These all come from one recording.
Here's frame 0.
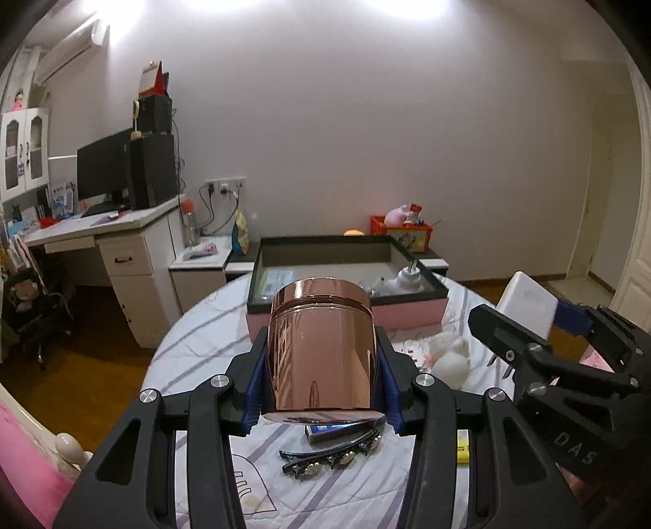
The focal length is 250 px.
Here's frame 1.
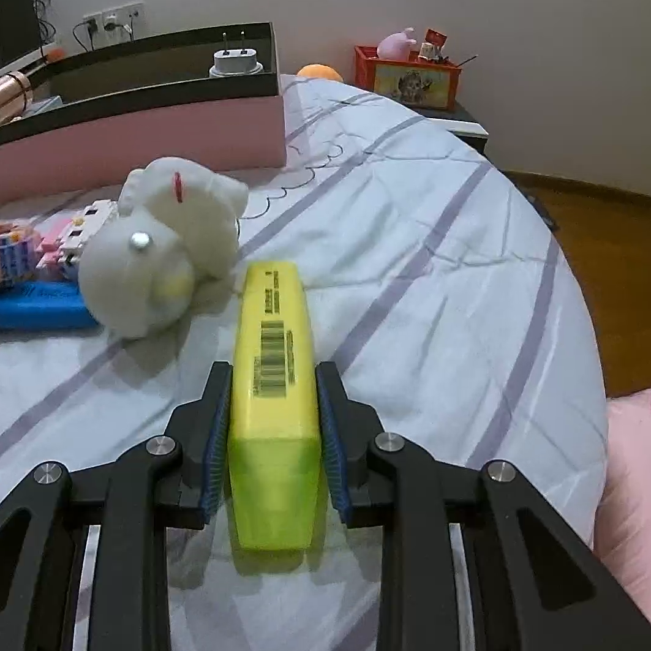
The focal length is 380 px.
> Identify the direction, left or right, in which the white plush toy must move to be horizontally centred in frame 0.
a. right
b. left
b
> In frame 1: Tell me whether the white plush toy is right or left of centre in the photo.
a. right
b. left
b
